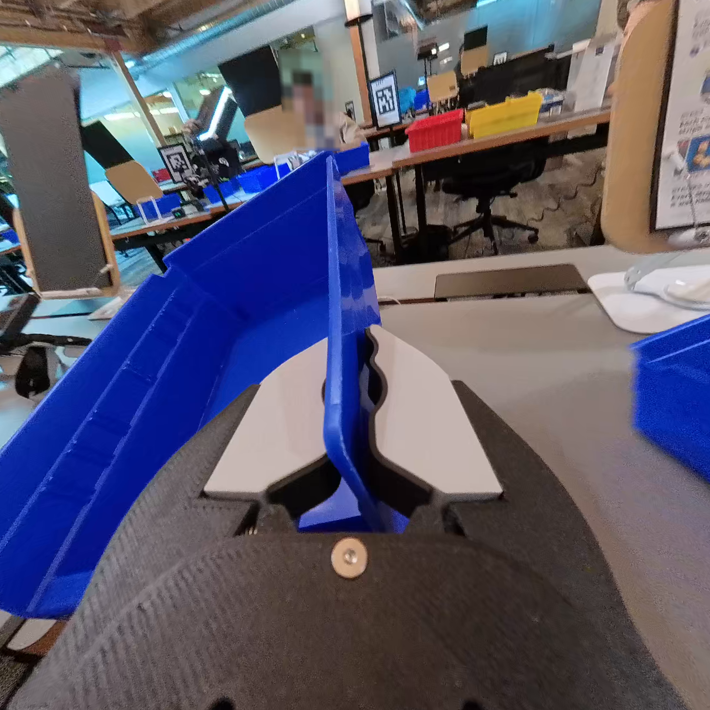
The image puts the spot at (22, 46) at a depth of 440 cm.
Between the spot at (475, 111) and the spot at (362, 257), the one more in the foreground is the spot at (362, 257).
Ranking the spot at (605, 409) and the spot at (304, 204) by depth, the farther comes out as the spot at (605, 409).
